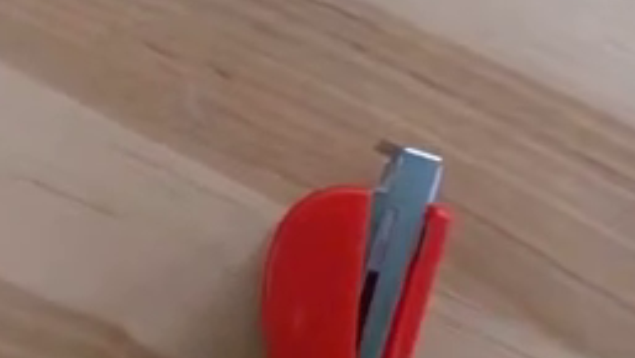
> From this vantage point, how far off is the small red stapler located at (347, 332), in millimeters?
95
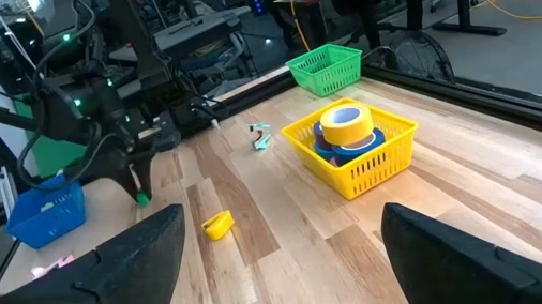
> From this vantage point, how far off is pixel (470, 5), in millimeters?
3376
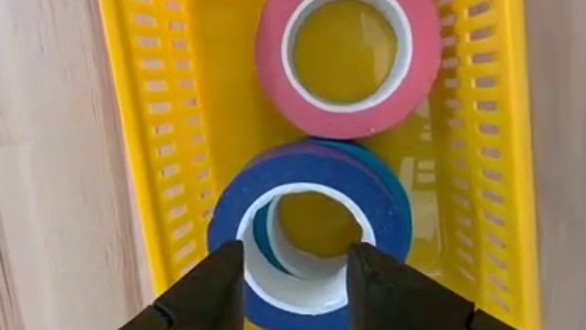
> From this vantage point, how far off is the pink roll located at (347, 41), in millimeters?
193
